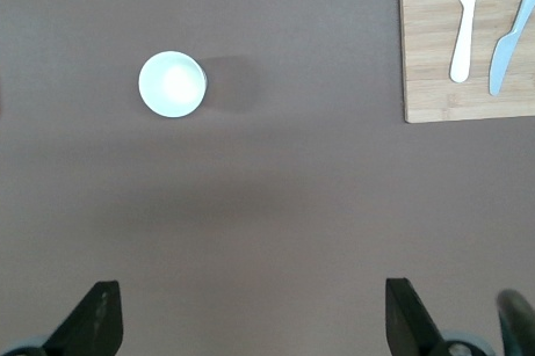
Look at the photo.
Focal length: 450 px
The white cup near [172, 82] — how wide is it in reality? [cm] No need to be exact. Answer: 8
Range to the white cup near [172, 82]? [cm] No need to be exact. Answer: 55
